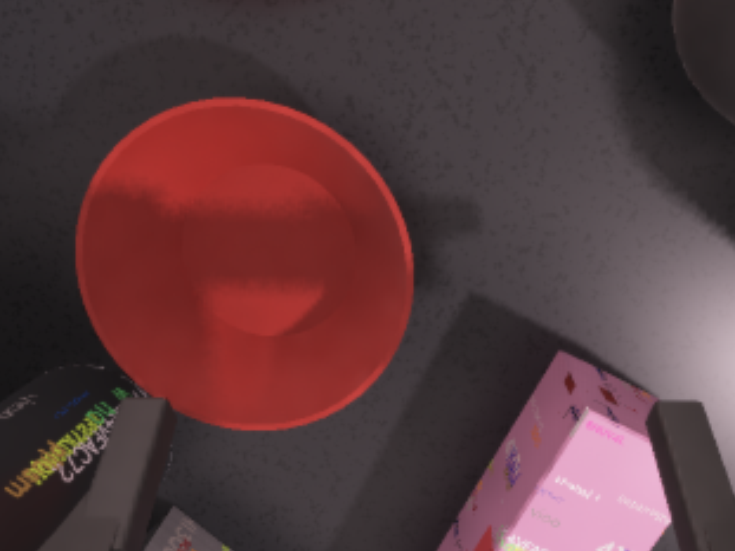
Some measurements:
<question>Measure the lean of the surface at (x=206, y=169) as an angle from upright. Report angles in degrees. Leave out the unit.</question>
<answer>36</answer>
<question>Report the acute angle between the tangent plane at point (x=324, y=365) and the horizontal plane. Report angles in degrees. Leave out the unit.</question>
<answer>57</answer>
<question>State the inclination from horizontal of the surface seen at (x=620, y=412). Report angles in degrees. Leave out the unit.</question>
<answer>89</answer>
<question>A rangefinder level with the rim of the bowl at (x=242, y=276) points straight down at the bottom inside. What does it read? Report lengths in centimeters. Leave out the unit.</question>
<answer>2.6</answer>
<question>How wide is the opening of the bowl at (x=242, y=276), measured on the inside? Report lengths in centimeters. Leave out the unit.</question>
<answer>8.5</answer>
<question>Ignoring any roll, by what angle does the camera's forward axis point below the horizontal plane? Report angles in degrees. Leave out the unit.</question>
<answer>74</answer>
